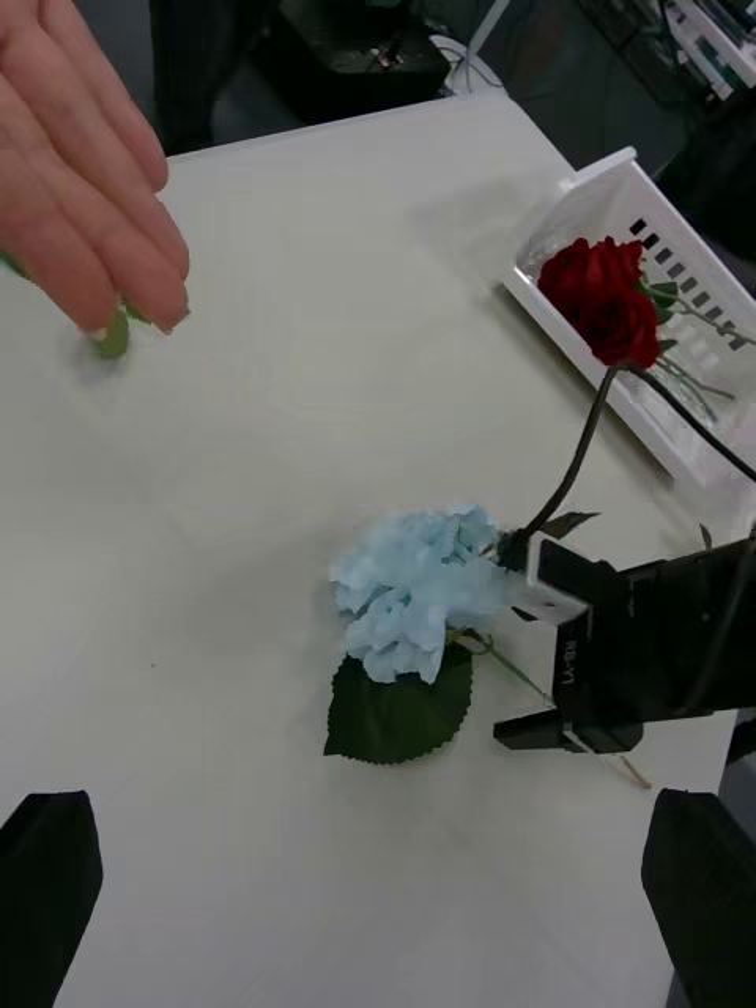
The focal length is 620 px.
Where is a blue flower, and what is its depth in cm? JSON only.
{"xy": [402, 589], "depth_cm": 37.0}
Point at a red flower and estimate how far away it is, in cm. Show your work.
Position in the image: (602, 292)
Edges: (562, 313), (647, 296)
Apparent size = √((647 − 562)² + (313 − 296)²) = 87 px
Actual size ≈ 9.4 cm
Depth = focal length × actual size ÷ apparent size = 620 × 9.4 ÷ 87 = 67.0 cm
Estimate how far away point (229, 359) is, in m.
0.463
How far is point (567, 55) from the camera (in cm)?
336.4
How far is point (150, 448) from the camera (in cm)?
40.2
